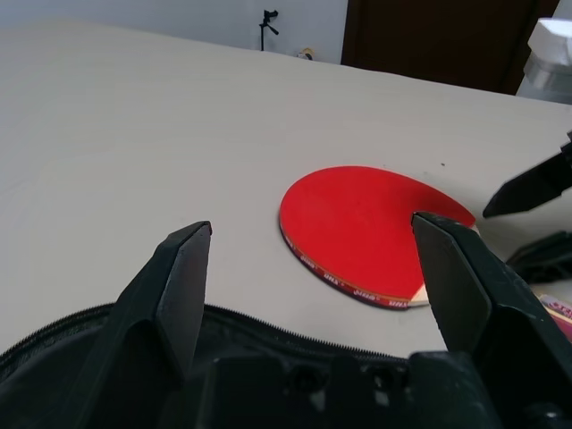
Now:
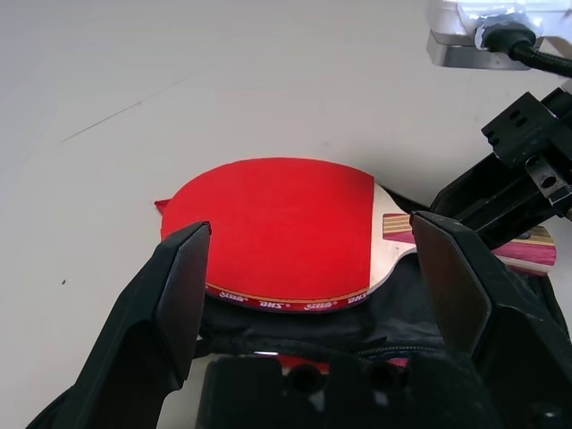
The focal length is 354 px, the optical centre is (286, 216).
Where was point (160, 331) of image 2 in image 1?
on the gripper
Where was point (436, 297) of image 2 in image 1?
on the gripper
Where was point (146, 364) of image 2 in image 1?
on the gripper
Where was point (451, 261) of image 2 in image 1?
on the gripper
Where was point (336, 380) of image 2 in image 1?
on the gripper
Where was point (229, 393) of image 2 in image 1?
on the gripper
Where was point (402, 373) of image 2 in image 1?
on the gripper
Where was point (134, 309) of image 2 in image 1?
on the gripper
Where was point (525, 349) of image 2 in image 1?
on the gripper
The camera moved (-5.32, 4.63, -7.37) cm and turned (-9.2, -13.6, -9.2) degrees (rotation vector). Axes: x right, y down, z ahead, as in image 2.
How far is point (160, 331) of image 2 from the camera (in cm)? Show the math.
Same point in image 1: it moves with the camera, so can't triangulate
Estimated depth ~ 7.7 cm
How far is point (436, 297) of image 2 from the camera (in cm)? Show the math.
Same point in image 1: it moves with the camera, so can't triangulate
Estimated depth ~ 10.4 cm
